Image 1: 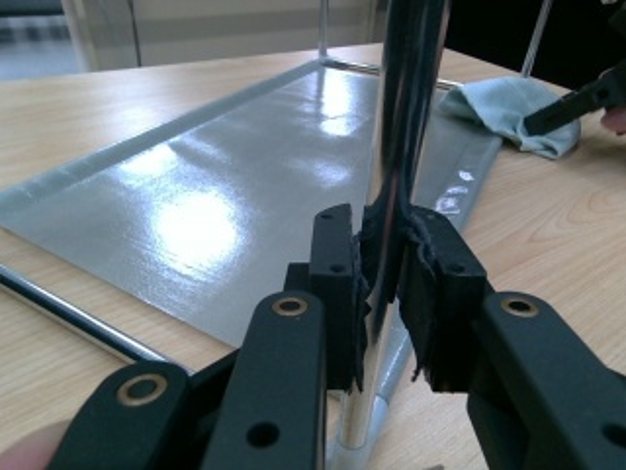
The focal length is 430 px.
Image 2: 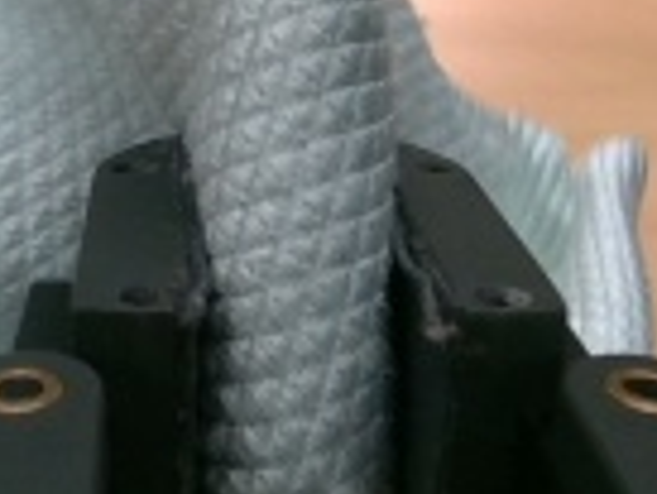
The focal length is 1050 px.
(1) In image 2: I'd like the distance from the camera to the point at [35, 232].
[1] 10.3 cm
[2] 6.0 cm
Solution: [1]
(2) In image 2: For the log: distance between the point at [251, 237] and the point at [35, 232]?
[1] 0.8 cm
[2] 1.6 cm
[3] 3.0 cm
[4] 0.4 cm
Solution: [3]
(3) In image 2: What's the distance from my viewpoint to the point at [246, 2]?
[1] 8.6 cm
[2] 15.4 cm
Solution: [1]
